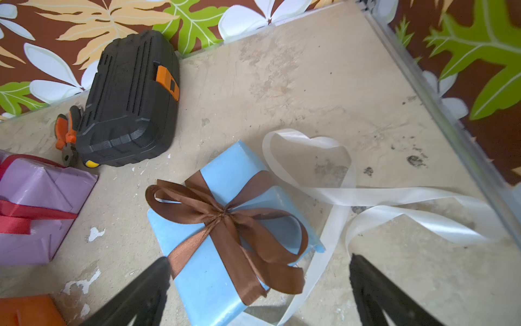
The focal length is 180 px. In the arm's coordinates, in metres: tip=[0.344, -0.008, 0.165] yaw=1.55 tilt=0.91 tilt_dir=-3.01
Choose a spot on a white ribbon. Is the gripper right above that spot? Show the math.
White ribbon: at (348, 196)
Spot straight below the gripper: (275, 261)
Offset right in the image ~ 0.089 m
Offset up in the image ~ 0.070 m
Image right, in the arm's axes = (cos(yaw), sin(yaw)) = (cos(1.55), sin(1.55)) = (0.021, 1.000)
Image up, in the arm's axes = (-sin(yaw), cos(yaw)) = (-1.000, 0.021)
Move = offset right * image right + offset up * image up = 0.089 * (0.021, 1.000) + 0.070 * (-1.000, 0.021) = (-0.068, 0.090) m
Goal = tip + move = (0.344, -0.008) + (-0.068, 0.090) = (0.276, 0.082) m
Distance to move = sqrt((-0.068)**2 + 0.090**2) = 0.113 m
Lined up (within 0.02 m)? 0.113 >= 0.02, so no
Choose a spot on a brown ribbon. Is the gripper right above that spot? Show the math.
Brown ribbon: at (263, 263)
Spot straight below the gripper: (275, 261)
Offset right in the image ~ -0.012 m
Offset up in the image ~ -0.002 m
Image right, in the arm's axes = (cos(yaw), sin(yaw)) = (cos(1.55), sin(1.55)) = (0.021, 1.000)
Image up, in the arm's axes = (-sin(yaw), cos(yaw)) = (-1.000, 0.021)
Move = offset right * image right + offset up * image up = -0.012 * (0.021, 1.000) + (-0.002) * (-1.000, 0.021) = (0.002, -0.012) m
Goal = tip + move = (0.344, -0.008) + (0.002, -0.012) = (0.346, -0.020) m
Distance to move = sqrt(0.002**2 + (-0.012)**2) = 0.012 m
Lined up (within 0.02 m)? 0.012 < 0.02, so yes
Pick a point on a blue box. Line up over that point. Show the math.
Blue box: at (212, 302)
Spot straight below the gripper: (275, 261)
Offset right in the image ~ -0.057 m
Offset up in the image ~ -0.031 m
Image right, in the arm's axes = (cos(yaw), sin(yaw)) = (cos(1.55), sin(1.55)) = (0.021, 1.000)
Image up, in the arm's axes = (-sin(yaw), cos(yaw)) = (-1.000, 0.021)
Move = offset right * image right + offset up * image up = -0.057 * (0.021, 1.000) + (-0.031) * (-1.000, 0.021) = (0.030, -0.058) m
Goal = tip + move = (0.344, -0.008) + (0.030, -0.058) = (0.374, -0.066) m
Distance to move = sqrt(0.030**2 + (-0.058)**2) = 0.065 m
Lined up before the move (within 0.02 m)? 0.065 >= 0.02, so no
